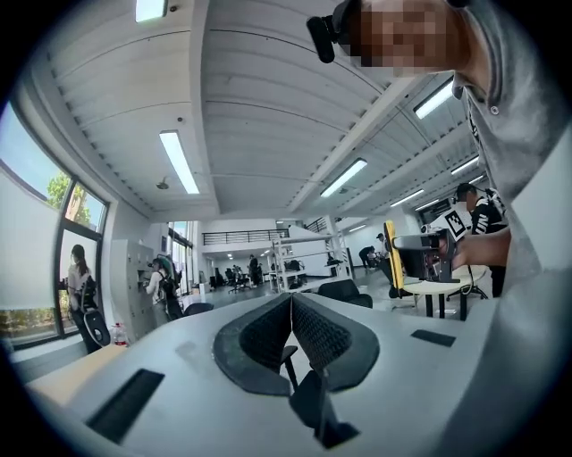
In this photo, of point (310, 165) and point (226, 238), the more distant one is point (226, 238).
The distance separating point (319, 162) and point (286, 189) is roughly 1.0 m.
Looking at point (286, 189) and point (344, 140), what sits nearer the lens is point (344, 140).
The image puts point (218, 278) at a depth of 5.4 m.
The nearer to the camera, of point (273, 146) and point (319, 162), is point (273, 146).
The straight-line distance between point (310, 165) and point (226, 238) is 4.3 m.
